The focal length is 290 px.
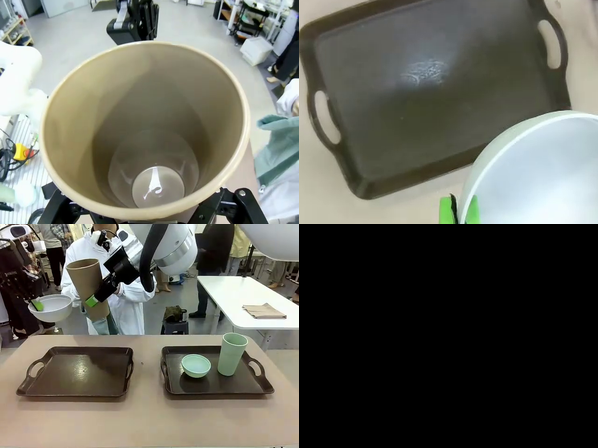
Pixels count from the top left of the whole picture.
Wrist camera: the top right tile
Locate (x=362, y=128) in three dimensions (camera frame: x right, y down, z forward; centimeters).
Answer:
(-13.3, 2.5, 44.0)

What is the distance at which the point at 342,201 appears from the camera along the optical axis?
0.451m

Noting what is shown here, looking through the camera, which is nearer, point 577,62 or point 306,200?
point 306,200

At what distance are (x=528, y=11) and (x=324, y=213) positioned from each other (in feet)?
1.648

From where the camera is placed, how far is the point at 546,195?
0.176m

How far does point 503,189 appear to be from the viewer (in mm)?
167

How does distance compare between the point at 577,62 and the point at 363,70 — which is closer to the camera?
the point at 363,70

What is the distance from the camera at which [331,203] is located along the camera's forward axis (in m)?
0.445

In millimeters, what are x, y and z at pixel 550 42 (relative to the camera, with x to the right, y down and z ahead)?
(193, -131, 515)

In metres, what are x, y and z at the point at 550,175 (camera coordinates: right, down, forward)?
(0.064, 0.040, 0.172)

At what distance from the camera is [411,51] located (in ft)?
1.450

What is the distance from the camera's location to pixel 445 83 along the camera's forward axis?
0.466m

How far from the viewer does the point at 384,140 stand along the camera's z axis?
0.453 metres

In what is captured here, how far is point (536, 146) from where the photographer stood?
0.529 ft

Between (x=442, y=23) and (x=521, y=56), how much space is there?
0.502 feet

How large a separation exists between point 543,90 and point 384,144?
30.0cm

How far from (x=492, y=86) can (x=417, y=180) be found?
20.2cm

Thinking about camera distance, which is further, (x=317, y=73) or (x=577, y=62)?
(x=577, y=62)

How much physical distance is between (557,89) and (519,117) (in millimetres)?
98

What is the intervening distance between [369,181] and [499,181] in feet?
1.111

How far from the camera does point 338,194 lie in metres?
0.446
